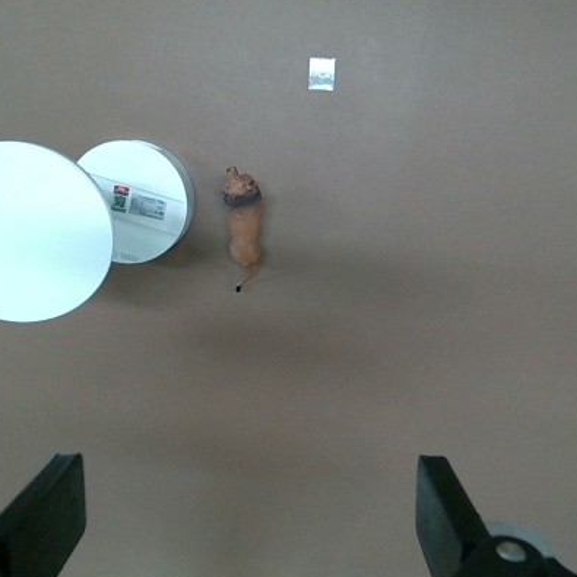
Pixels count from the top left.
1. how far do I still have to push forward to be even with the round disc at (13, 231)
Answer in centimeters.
about 19.6 centimeters
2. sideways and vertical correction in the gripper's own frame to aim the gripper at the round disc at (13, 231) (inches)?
left: 6.4 inches, then up: 2.4 inches
